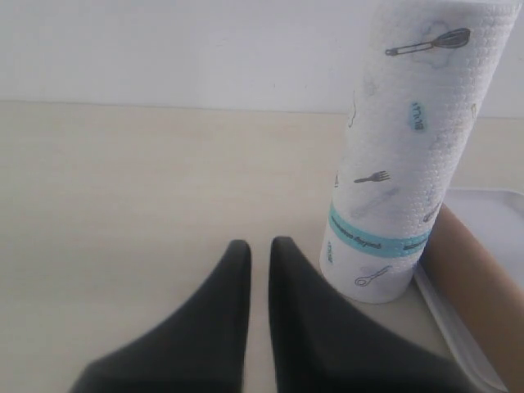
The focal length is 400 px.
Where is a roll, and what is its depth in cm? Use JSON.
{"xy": [408, 148], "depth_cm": 25.9}
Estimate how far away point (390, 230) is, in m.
0.297
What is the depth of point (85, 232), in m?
0.396
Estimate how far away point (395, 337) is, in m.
0.067
